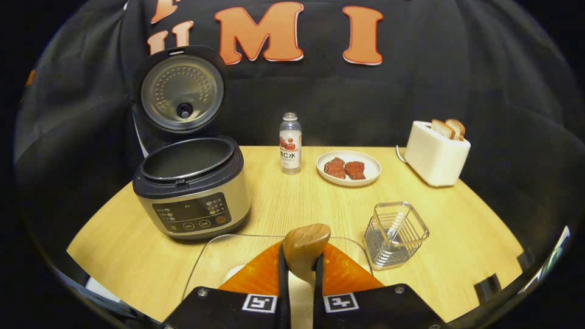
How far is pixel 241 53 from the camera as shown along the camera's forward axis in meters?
0.626

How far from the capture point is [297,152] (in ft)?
1.840

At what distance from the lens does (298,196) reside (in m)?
0.484

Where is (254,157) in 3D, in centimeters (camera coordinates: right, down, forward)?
(-14.3, -2.8, 72.1)

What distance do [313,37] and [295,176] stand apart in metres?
0.587

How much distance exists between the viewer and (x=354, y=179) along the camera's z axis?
1.738 feet

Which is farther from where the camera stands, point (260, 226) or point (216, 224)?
point (260, 226)

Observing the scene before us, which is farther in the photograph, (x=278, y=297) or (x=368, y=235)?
(x=368, y=235)

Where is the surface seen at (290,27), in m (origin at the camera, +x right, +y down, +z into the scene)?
(-0.013, -0.586, 0.557)

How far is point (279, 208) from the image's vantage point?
17.40 inches

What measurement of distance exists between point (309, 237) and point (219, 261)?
10.57 inches

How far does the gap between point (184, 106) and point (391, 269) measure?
0.575m

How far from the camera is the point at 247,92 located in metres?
0.723

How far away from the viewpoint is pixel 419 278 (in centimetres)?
22.0

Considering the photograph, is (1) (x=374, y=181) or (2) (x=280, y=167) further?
(2) (x=280, y=167)

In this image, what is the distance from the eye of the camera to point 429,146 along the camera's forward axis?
0.468 m

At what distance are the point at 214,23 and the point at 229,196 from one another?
778 mm

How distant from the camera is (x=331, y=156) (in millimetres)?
662

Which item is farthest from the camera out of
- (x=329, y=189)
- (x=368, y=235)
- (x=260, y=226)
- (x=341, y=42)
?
(x=341, y=42)

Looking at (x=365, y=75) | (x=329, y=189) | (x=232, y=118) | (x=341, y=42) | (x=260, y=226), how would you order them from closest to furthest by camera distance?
(x=260, y=226) < (x=329, y=189) < (x=341, y=42) < (x=365, y=75) < (x=232, y=118)

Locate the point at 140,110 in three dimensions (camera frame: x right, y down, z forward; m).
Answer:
(-0.358, -0.138, 0.333)

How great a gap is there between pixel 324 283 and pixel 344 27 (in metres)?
0.829

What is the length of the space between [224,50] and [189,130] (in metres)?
0.464
